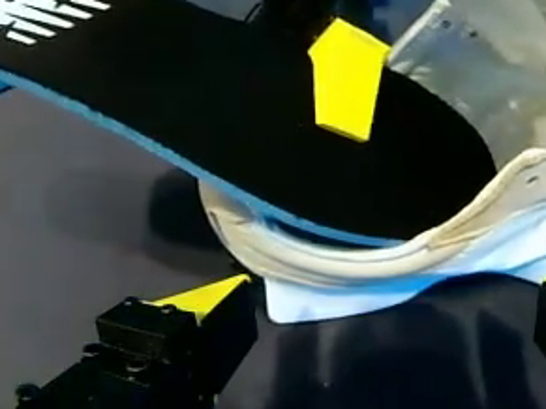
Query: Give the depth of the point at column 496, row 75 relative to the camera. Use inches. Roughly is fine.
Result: 6
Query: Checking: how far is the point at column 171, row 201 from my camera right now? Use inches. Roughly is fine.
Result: 11
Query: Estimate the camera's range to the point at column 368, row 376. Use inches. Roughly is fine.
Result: 7
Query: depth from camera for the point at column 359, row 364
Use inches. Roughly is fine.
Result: 8
